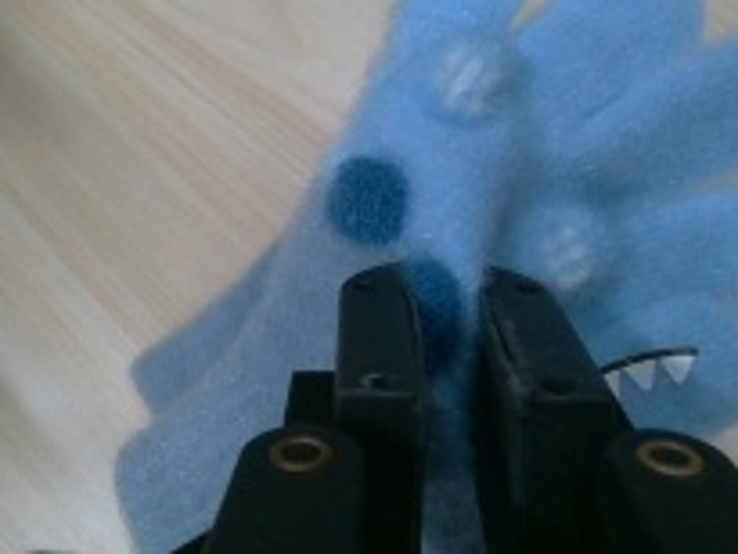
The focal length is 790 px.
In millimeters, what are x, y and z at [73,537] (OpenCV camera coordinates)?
(-74, 66, 196)

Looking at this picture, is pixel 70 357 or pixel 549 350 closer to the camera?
pixel 549 350

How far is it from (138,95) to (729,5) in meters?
0.167

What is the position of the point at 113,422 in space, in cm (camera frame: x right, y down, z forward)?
(-6.6, 3.8, 20.3)

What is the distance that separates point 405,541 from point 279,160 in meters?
0.159

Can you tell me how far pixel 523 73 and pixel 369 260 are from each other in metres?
0.030

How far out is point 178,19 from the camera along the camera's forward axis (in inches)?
9.24

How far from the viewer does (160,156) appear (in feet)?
0.731

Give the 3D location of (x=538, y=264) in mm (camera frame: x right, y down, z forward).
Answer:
(21, -2, 96)

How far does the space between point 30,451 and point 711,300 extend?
0.172 metres

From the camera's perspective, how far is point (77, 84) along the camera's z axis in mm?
234

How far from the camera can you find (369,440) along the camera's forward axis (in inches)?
2.81

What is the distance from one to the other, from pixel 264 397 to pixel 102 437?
0.403 ft

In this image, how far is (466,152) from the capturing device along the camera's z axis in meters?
0.090

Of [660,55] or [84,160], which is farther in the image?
[84,160]

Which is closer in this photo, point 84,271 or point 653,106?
point 653,106

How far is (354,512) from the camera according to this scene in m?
0.060

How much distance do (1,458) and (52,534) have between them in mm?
25

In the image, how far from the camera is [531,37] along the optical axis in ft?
0.315

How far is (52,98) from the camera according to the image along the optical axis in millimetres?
234

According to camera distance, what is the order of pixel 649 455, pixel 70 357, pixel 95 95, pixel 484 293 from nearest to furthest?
pixel 649 455
pixel 484 293
pixel 70 357
pixel 95 95

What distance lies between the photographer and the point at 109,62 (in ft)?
0.768

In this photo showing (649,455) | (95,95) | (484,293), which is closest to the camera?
(649,455)
